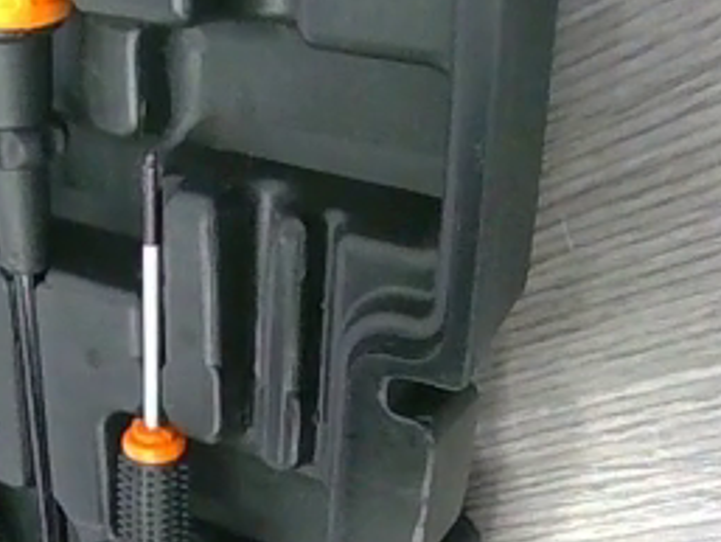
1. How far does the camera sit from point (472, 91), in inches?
5.2
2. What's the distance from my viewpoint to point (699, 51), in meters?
0.151
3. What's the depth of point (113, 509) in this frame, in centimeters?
19.9
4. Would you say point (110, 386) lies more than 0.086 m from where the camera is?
Yep
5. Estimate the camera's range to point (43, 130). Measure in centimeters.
17.4
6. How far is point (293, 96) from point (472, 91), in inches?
1.7
